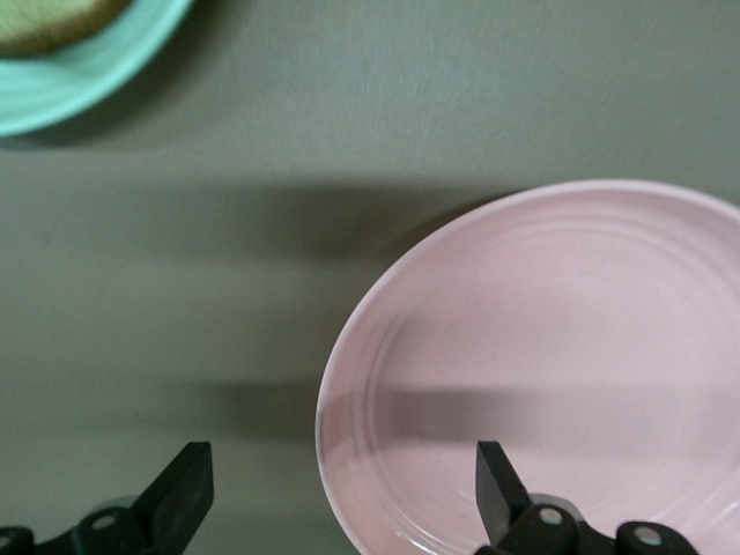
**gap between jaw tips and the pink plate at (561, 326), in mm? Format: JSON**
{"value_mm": 98}

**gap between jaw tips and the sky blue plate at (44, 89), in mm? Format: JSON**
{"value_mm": 163}

